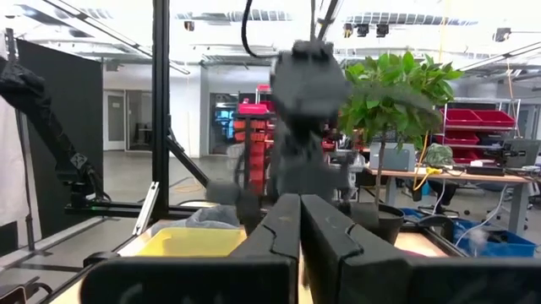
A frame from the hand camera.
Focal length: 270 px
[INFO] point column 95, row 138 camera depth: 9.8 feet
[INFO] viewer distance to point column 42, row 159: 8.3 feet
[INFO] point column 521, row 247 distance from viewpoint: 7.1 feet
